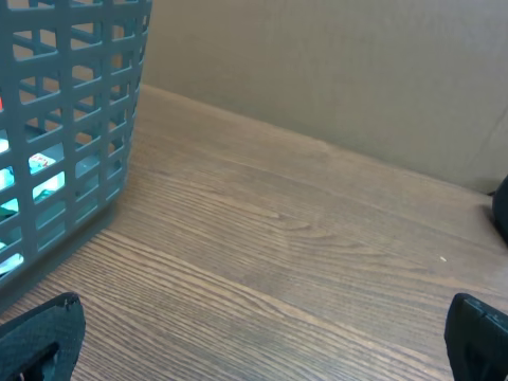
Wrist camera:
To line up with the grey-blue basket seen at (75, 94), the gripper must shift left.
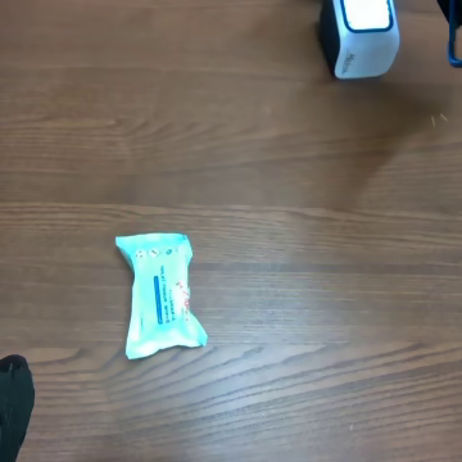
To line up with the teal wipes packet, the gripper must shift left.
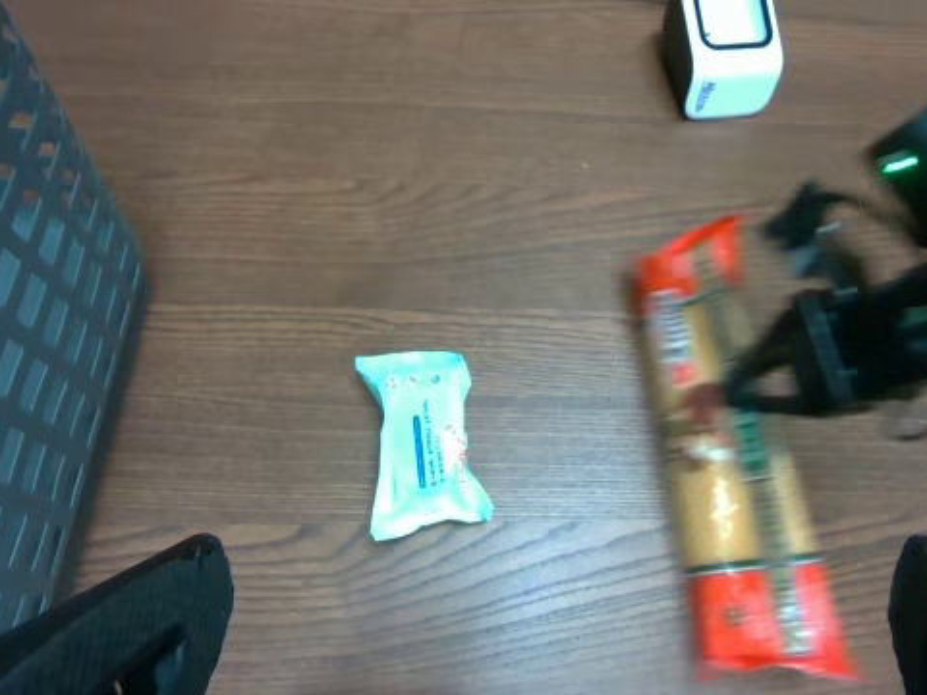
To line up with the orange-red packet, the gripper must shift right.
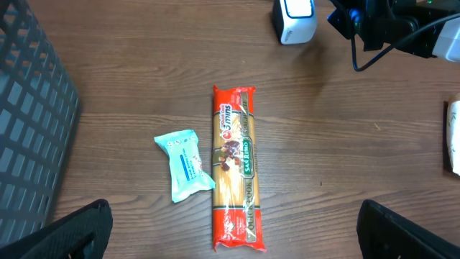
To line up with the quick-cook pasta packet seen at (237, 220), the gripper must shift right.
